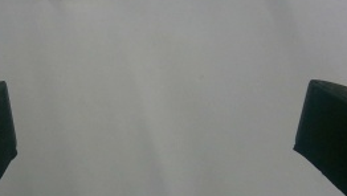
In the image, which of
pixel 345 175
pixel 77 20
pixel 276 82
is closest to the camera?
pixel 345 175

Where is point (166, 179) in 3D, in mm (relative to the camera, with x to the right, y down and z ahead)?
(-6, 62, 222)

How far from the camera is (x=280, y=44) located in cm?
26.4

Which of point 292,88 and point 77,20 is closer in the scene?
point 77,20

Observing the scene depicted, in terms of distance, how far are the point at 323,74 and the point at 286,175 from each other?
0.307 feet

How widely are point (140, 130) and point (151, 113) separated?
16 mm

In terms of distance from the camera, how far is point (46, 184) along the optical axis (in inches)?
8.04

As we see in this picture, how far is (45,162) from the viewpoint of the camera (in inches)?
8.16

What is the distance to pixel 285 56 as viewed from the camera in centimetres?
26.2

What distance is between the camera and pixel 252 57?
0.842 feet

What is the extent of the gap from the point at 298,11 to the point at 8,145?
26.9 cm

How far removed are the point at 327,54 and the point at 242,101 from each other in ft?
0.295

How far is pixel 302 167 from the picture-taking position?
0.801 feet

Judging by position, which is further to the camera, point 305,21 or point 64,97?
point 305,21

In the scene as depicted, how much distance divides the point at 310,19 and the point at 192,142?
0.156m

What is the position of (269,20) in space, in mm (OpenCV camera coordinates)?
(83, -69, 267)

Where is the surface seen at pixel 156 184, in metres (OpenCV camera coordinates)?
(-0.013, 0.066, 0.220)

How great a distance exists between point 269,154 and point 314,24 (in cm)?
12.5

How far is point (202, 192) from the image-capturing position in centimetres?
22.5

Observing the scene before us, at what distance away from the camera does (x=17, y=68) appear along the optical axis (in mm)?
218

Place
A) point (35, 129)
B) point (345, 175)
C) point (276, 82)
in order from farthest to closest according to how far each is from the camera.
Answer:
1. point (276, 82)
2. point (35, 129)
3. point (345, 175)

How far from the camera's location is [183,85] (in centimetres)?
24.0

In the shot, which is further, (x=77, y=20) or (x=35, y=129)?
(x=77, y=20)
